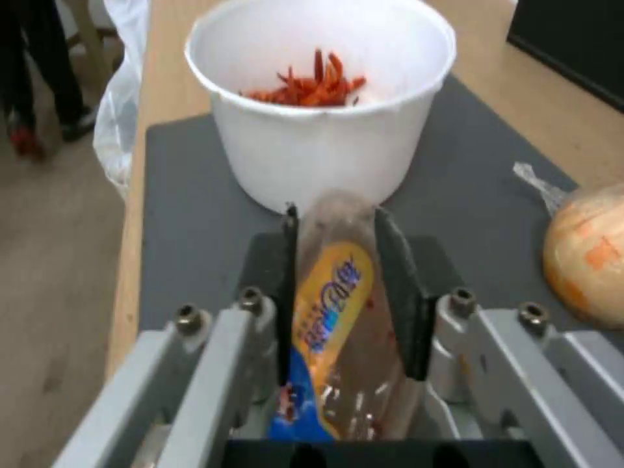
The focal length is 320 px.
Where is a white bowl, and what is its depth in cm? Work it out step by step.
Location: (325, 142)
Edge pixels: (211, 107), (430, 107)
Span in pixels = 430 - 211 = 219 px
Actual span ≈ 17.2 cm
Depth = focal length * actual span / span in pixels = 320 * 17.2 / 219 = 25.1 cm
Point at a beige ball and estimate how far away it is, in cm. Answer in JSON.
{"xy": [584, 259], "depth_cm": 21.2}
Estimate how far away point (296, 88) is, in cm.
37.3
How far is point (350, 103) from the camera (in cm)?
38.0
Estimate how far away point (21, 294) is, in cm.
114.9
